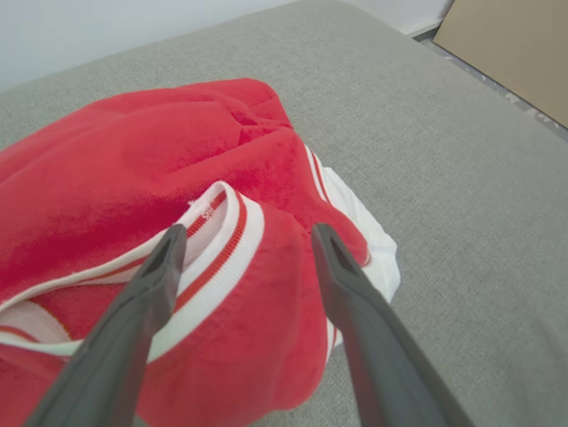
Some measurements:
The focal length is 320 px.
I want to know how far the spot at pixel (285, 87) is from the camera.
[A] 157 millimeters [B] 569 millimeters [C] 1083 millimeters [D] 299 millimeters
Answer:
D
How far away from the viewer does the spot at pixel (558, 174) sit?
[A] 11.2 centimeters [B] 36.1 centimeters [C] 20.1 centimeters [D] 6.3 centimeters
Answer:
B
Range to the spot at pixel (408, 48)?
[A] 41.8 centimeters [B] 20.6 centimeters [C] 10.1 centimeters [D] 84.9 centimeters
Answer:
A
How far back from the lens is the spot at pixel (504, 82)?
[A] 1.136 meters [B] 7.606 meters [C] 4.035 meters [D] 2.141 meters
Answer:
A
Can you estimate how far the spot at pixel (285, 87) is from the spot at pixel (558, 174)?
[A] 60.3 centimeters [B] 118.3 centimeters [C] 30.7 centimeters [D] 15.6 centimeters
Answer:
C
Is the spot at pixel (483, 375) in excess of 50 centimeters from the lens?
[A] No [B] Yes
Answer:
A
